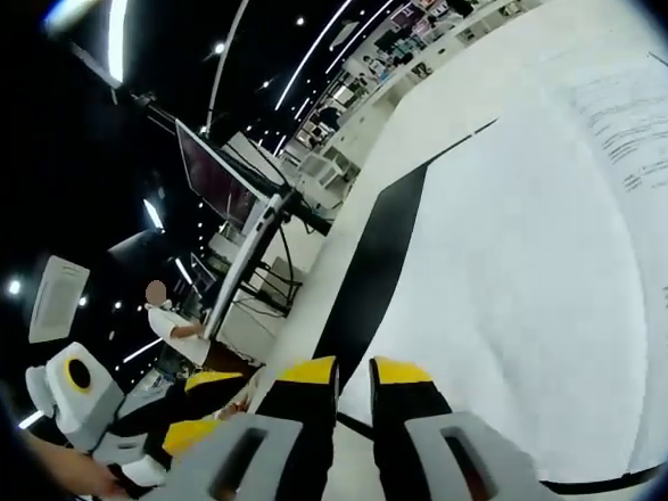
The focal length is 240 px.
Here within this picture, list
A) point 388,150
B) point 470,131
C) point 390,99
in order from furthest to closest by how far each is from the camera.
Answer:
point 390,99 → point 388,150 → point 470,131

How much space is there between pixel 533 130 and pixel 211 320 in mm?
472

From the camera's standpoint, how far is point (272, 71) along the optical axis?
3.619 metres

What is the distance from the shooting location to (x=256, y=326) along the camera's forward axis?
156.1 cm

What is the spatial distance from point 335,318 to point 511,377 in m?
0.214

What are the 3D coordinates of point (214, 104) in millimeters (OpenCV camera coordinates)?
(-1837, -2204, 2813)

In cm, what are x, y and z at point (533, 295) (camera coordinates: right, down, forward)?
(10.1, 2.3, 9.0)

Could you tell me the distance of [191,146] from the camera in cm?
35.9

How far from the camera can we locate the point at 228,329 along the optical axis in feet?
4.843

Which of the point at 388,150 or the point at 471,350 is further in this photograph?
the point at 388,150

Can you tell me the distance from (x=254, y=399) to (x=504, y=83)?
2.160 feet

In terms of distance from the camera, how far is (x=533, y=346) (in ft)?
0.248

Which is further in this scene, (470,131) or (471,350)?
(470,131)

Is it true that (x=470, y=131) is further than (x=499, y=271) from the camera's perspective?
Yes

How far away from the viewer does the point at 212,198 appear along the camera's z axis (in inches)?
21.85

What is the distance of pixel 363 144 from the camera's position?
240.6 centimetres

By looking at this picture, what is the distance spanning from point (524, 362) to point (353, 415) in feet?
0.426

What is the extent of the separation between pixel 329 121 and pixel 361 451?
4804 mm

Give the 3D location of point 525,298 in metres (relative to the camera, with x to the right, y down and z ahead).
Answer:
(0.098, 0.025, 0.093)

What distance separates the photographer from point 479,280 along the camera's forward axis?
130 millimetres

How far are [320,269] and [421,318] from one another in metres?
0.276

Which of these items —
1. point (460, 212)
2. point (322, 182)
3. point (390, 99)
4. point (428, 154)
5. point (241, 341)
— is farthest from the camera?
point (322, 182)

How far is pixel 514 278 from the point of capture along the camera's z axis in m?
0.106
